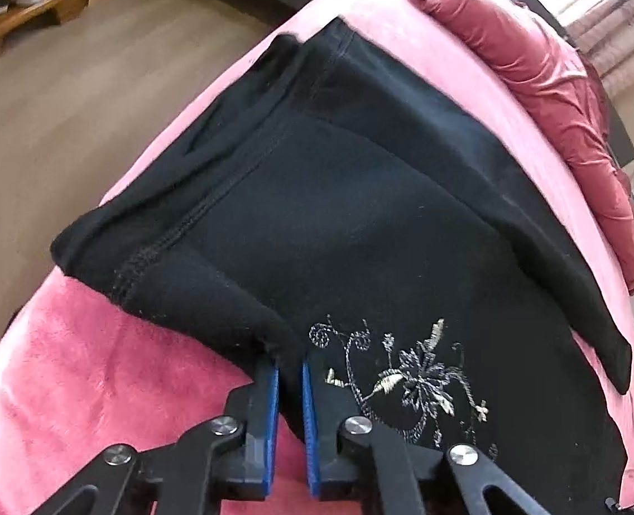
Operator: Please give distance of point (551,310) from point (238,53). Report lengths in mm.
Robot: My estimate is 1061 mm.
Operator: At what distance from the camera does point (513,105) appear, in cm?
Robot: Looks like 70.4 cm.
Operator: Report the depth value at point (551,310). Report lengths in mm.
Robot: About 271 mm.
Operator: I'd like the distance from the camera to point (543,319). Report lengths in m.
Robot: Estimated at 0.255 m.
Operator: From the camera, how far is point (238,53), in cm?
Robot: It's 93.0 cm away.
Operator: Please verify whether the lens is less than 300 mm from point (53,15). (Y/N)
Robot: N
